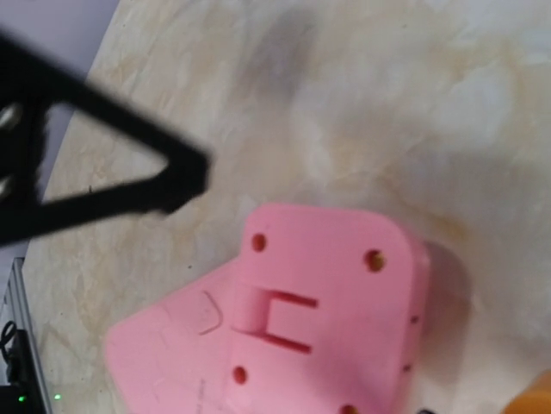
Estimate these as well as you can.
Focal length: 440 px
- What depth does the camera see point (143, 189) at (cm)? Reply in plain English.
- The distance between the lens and point (143, 189) is 13.2 cm.
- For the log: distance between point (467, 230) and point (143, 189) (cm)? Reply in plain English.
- Between point (467, 230) and point (143, 189), the distance is 10.3 cm.
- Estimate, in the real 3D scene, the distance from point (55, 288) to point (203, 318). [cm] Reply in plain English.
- The distance from point (55, 288) to point (203, 318) is 31.7 cm.
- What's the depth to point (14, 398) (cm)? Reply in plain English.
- From the viewpoint of this photo, point (14, 398) is 39.3 cm away.
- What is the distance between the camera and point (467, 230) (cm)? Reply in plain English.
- The estimated depth of point (467, 230) from the camera is 13.3 cm.
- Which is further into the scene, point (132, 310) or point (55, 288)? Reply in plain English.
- Between point (132, 310) and point (55, 288), the more distant from the lens is point (55, 288).
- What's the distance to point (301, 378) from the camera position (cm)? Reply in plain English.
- Seen from the camera, point (301, 378) lies at a depth of 11.3 cm.
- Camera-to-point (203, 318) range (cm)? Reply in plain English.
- From the lens, point (203, 318) is about 15.5 cm away.
